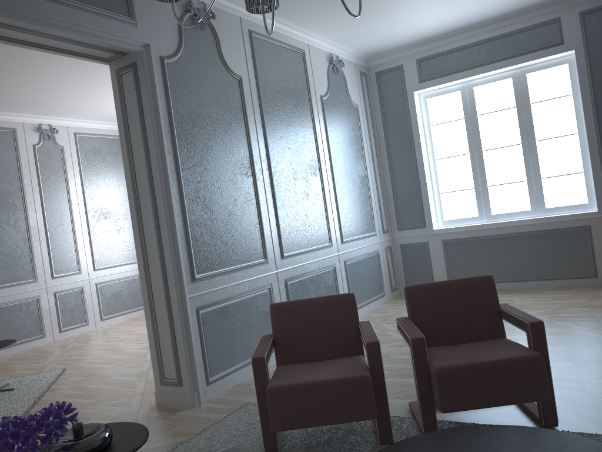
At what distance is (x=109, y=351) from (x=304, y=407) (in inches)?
143

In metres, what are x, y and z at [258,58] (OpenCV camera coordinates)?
(-0.34, -1.28, 4.20)

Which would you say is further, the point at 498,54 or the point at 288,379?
the point at 498,54

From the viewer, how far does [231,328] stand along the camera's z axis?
11.6 ft

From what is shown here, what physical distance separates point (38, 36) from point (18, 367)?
11.9ft

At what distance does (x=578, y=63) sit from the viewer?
4928 mm

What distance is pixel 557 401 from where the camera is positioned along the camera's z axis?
2.51 m

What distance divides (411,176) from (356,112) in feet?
3.16

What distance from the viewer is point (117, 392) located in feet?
12.2

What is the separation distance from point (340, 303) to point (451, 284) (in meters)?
0.57

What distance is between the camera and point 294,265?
14.0ft

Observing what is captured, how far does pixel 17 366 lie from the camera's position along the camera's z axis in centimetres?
510

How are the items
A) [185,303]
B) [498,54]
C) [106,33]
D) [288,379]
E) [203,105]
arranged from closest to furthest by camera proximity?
[288,379] < [106,33] < [185,303] < [203,105] < [498,54]

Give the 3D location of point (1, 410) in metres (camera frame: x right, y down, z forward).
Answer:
(-2.09, 1.35, 3.64)

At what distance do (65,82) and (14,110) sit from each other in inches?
46.1

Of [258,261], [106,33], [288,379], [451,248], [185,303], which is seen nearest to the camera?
[288,379]

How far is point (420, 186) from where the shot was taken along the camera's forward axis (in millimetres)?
5828

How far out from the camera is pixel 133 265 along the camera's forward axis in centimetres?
739

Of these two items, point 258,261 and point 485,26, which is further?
point 485,26

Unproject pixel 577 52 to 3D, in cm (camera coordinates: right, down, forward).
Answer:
(261, -155, 492)

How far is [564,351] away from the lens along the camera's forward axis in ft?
10.6

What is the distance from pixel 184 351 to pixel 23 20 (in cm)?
200

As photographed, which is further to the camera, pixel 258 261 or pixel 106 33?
pixel 258 261
